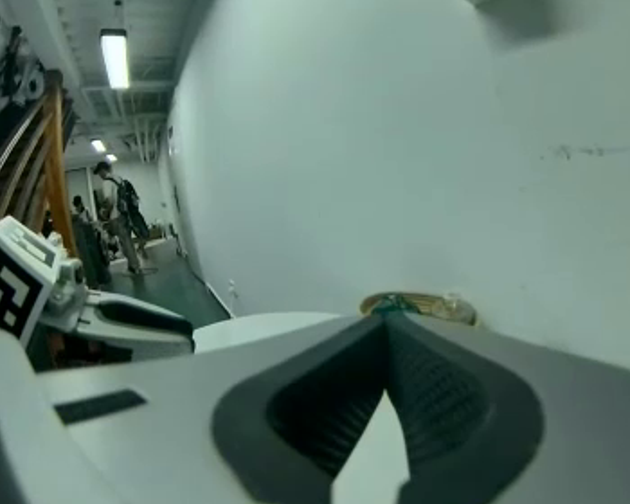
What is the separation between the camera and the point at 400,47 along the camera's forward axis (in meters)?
0.354

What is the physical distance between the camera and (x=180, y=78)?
219.9cm

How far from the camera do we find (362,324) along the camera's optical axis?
0.108 metres

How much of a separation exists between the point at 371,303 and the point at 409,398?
1.404ft

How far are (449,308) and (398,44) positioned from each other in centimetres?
44.7

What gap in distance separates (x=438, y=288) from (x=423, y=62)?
1.287ft

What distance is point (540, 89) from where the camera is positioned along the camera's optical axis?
211mm

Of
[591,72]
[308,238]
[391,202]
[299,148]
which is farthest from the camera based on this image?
[308,238]

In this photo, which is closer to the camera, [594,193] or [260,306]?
[594,193]

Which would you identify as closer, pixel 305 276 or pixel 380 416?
pixel 380 416

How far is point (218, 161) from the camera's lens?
1447 millimetres

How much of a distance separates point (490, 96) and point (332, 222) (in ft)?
1.542

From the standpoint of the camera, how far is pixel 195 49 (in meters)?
1.608

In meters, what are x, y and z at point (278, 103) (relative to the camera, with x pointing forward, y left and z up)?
(0.750, 0.128, 0.438)

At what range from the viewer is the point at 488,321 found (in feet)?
1.289

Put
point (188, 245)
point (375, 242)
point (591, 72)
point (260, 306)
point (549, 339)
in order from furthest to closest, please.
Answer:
point (188, 245)
point (260, 306)
point (375, 242)
point (549, 339)
point (591, 72)

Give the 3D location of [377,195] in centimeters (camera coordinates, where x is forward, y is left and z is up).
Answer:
(51.6, -12.0, 10.9)

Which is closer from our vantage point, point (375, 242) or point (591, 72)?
point (591, 72)

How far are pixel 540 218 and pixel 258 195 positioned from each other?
95.2 centimetres

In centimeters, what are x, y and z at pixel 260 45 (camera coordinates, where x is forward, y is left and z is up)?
(77.0, 22.4, 68.2)

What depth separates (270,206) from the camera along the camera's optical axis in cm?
97.8

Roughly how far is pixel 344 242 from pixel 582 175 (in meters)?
0.509

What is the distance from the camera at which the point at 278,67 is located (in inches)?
27.76
